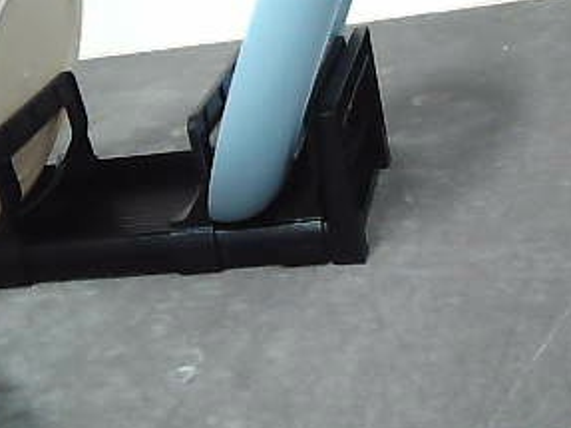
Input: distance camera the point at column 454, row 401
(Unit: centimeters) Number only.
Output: 32
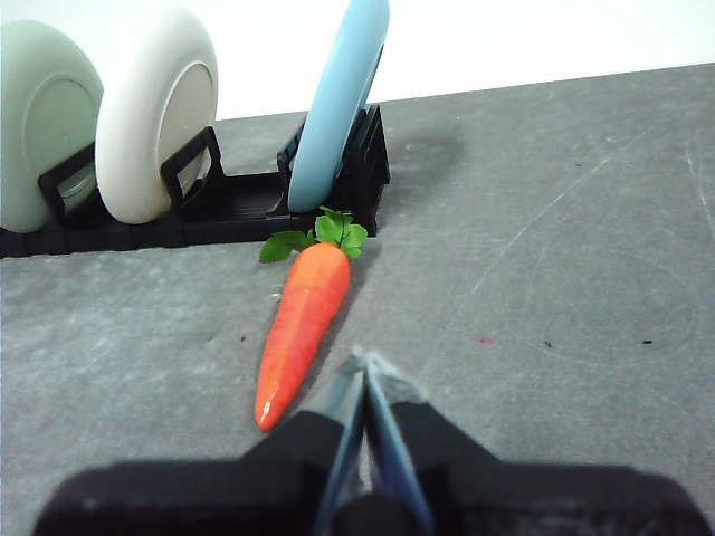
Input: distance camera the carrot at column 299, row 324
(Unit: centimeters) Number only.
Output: 30
